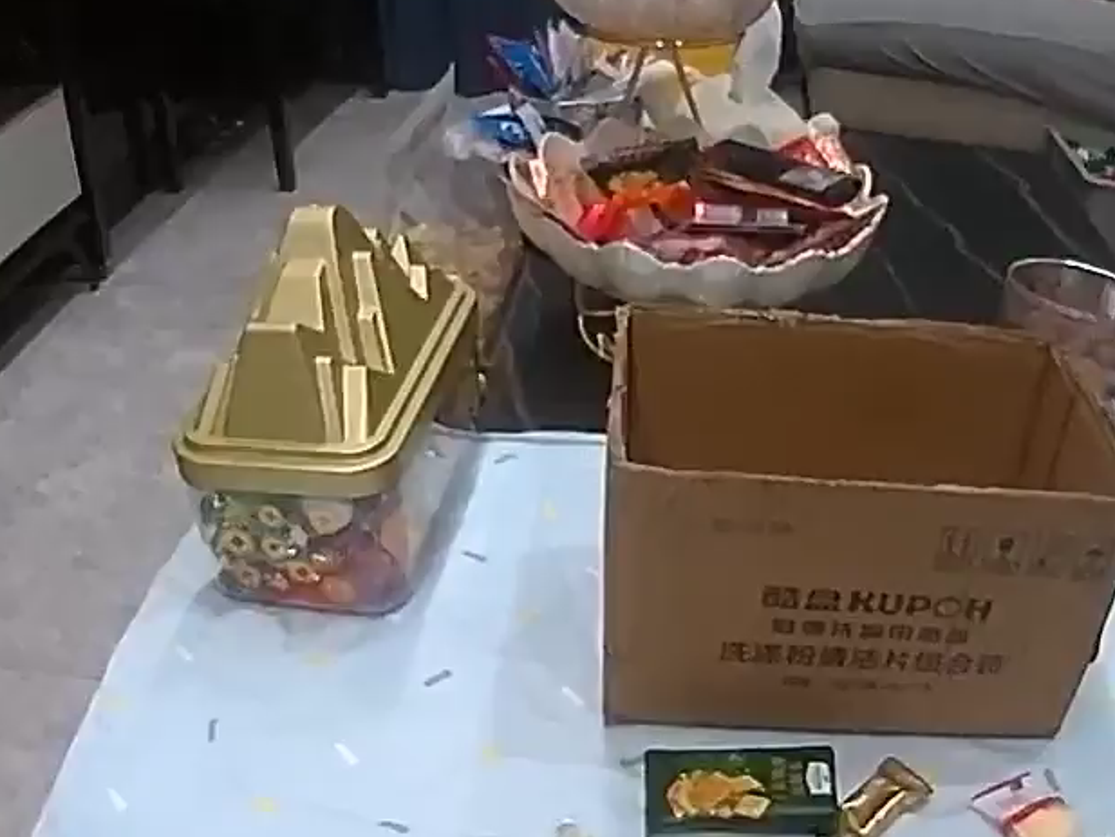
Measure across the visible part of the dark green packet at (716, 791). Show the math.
Actual size ≈ 8.7 cm
Endpoints: (646, 791), (837, 791)
Apparent size = 837 − 646 = 191 px
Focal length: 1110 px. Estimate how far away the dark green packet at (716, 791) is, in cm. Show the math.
Depth = focal length × actual size ÷ apparent size = 1110 × 8.7 ÷ 191 = 50.6 cm
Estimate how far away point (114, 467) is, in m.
1.422
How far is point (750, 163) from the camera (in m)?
0.825
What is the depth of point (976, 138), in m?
1.979
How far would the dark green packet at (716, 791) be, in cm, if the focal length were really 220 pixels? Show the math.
Depth = focal length × actual size ÷ apparent size = 220 × 8.7 ÷ 191 = 10.0 cm
